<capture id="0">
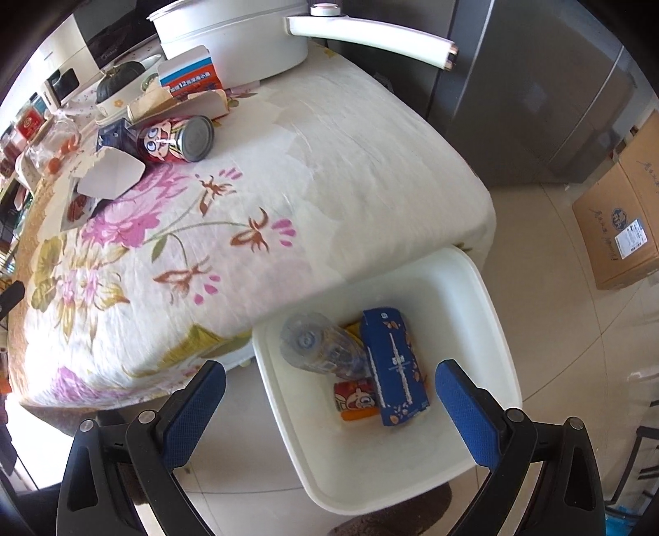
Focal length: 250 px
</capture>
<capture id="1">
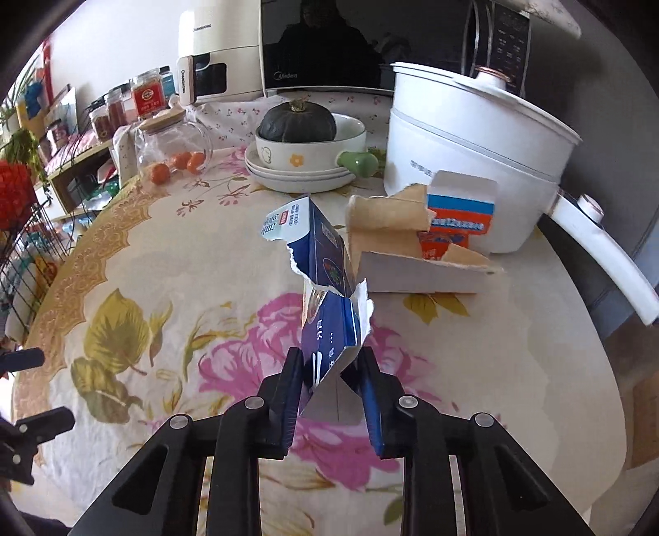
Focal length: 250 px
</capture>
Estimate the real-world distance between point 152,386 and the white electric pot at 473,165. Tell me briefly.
Around 32.4 centimetres.
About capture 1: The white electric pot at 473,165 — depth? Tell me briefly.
17.5 centimetres or so.
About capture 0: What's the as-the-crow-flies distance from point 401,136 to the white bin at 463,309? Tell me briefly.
19.5 centimetres or so.
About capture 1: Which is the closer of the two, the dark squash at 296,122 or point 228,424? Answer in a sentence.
Point 228,424 is closer to the camera.
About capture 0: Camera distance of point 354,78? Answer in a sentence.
It's about 25.9 centimetres away.
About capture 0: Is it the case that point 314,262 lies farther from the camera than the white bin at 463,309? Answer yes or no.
no
